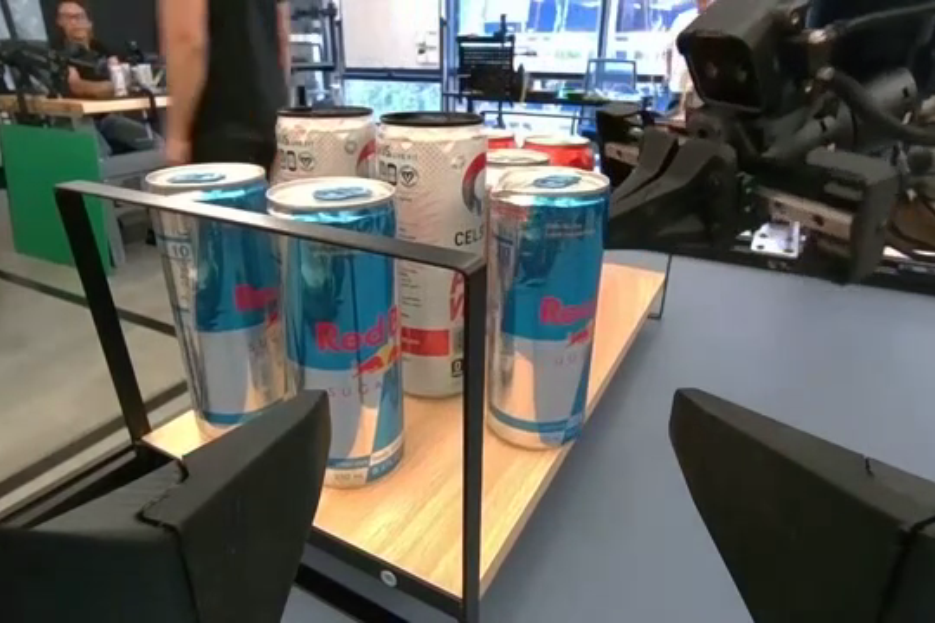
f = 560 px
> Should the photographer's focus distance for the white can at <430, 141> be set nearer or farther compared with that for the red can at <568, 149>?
nearer
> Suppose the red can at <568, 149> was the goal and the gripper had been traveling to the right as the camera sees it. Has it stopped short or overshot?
stopped short
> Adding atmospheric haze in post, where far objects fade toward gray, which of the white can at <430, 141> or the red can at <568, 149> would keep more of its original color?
the white can
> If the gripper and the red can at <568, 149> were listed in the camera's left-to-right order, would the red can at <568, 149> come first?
no
